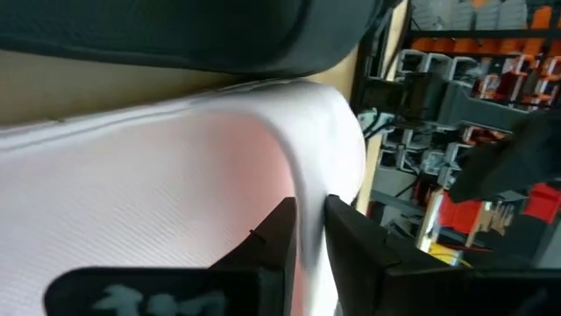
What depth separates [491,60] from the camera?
213.0 centimetres

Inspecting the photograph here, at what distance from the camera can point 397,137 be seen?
85.92 inches

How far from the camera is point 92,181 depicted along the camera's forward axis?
9.9cm

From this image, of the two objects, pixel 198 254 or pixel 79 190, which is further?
pixel 198 254

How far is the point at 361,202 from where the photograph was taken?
674 mm

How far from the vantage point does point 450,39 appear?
2.342 m

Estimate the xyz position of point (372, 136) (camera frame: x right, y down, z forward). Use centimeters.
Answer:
(18.5, -4.8, 57.9)

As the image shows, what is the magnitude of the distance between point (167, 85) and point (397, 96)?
452 mm

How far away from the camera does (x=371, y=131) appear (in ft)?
1.875

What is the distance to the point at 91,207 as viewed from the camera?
0.330 feet

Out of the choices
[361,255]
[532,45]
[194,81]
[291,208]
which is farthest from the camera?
[532,45]

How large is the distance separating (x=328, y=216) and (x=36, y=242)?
0.309ft

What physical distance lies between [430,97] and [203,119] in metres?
0.428

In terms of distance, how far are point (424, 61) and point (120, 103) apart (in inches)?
114.20

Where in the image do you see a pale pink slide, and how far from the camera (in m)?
[158, 175], 0.118 m

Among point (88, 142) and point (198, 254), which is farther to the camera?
point (198, 254)

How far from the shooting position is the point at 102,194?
102 mm

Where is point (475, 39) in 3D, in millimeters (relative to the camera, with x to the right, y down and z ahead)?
(1520, -945, 2201)
